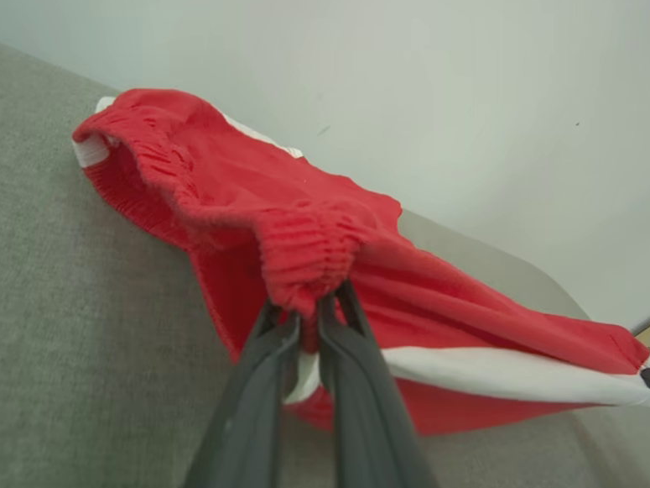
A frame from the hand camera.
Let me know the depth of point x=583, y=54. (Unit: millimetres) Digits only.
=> 609
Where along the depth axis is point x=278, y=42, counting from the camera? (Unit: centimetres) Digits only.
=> 46.3
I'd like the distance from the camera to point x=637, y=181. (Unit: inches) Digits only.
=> 33.1
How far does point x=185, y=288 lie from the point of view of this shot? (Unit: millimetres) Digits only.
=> 189
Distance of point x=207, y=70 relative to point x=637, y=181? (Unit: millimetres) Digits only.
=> 855
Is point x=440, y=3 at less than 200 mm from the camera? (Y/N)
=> N
